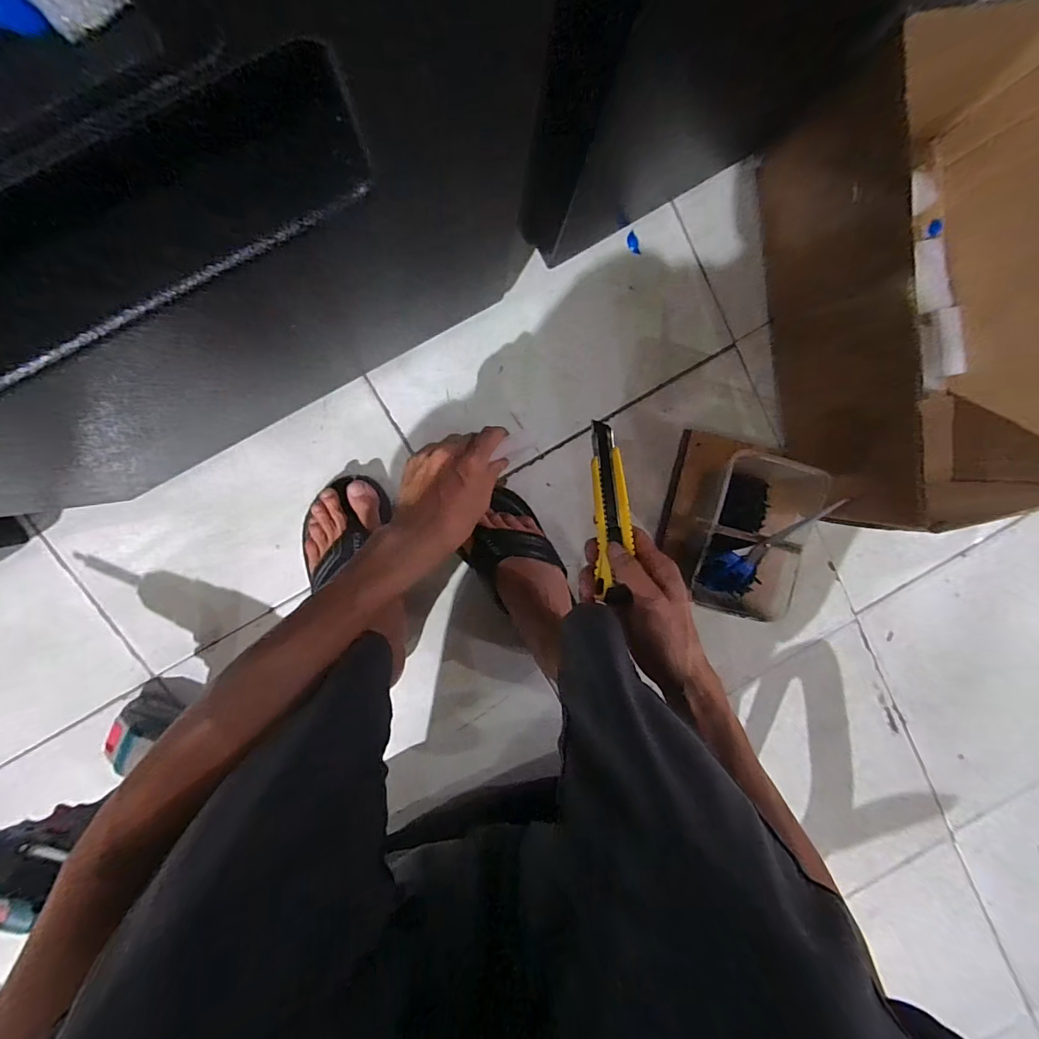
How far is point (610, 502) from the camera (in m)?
0.390
